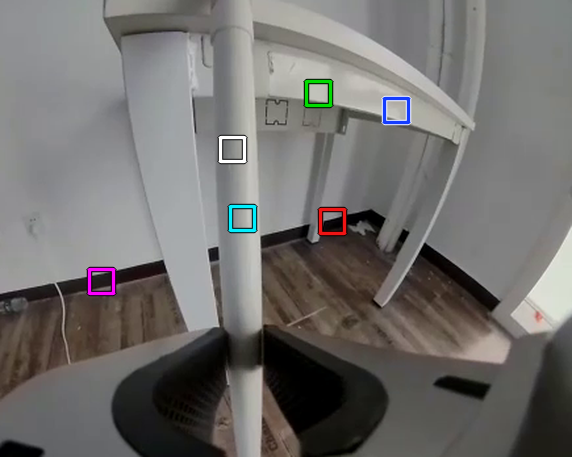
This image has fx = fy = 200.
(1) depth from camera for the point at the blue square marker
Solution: 9.6 in
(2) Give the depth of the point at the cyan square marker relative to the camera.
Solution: 3.6 in
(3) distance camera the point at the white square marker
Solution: 3.4 in
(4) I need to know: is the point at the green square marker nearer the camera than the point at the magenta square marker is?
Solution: Yep
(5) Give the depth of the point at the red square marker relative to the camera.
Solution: 49.9 in
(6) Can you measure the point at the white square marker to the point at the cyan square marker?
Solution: 1.3 in
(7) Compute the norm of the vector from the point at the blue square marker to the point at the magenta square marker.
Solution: 42.3 in
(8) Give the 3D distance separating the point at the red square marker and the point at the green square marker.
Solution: 44.2 in
